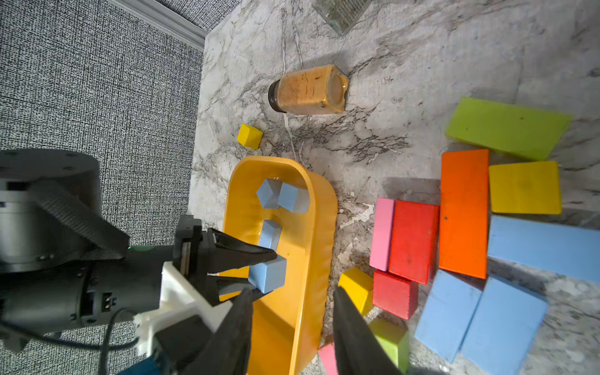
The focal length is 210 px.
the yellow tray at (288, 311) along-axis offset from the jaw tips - 5.0in.
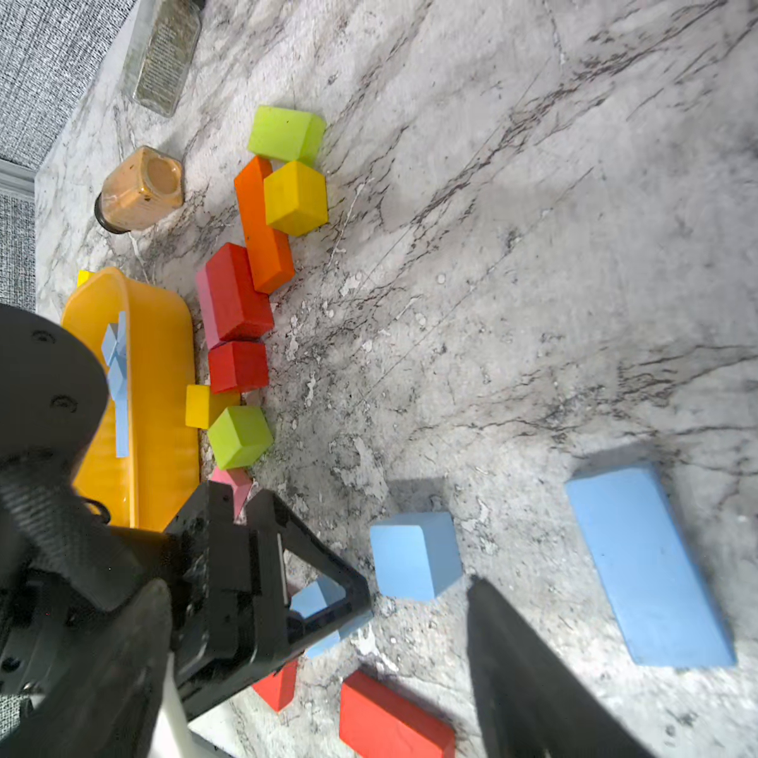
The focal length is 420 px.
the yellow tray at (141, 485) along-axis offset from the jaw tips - 6.9in.
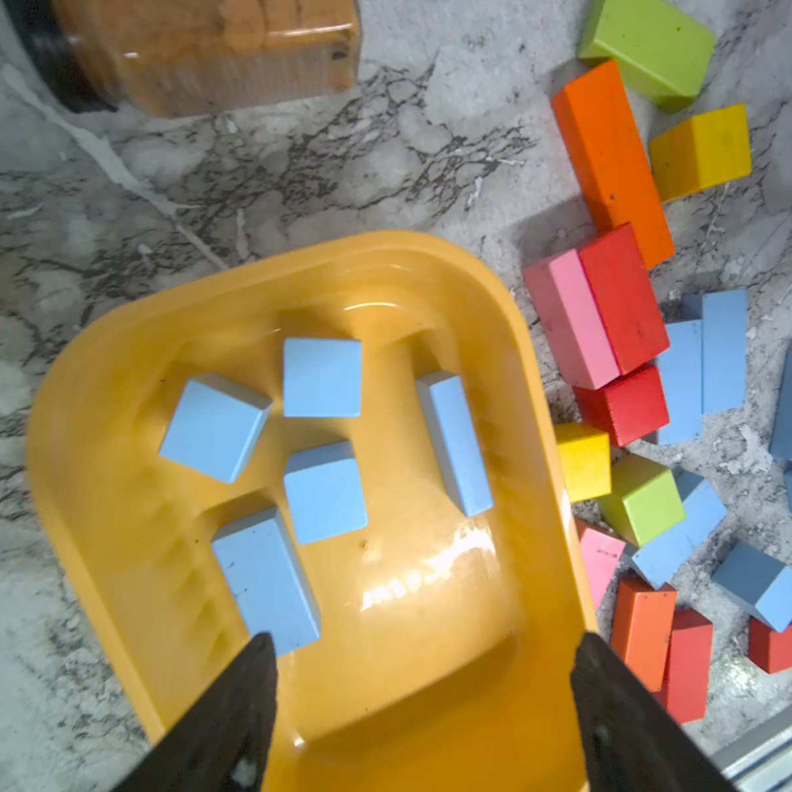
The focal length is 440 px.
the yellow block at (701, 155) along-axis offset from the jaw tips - 6.3in.
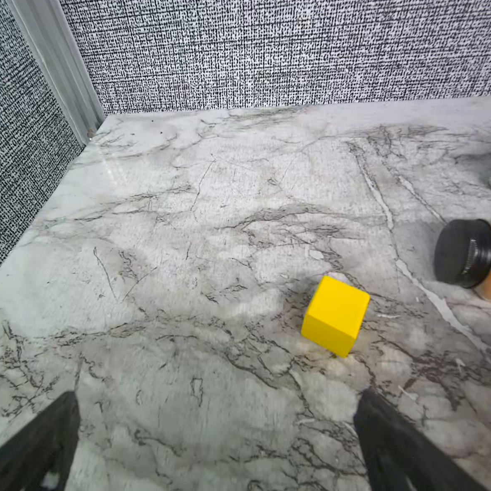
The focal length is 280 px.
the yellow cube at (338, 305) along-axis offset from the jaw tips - 2.8in.
